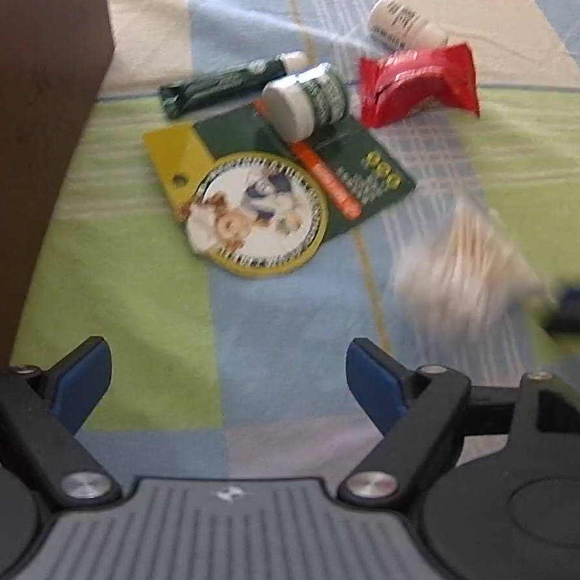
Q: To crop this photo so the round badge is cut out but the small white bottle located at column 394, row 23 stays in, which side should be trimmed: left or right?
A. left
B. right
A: A.
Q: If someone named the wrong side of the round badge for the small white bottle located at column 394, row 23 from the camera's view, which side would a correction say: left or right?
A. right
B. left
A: A.
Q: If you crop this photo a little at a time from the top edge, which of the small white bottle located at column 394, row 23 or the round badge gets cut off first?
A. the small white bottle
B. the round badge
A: A.
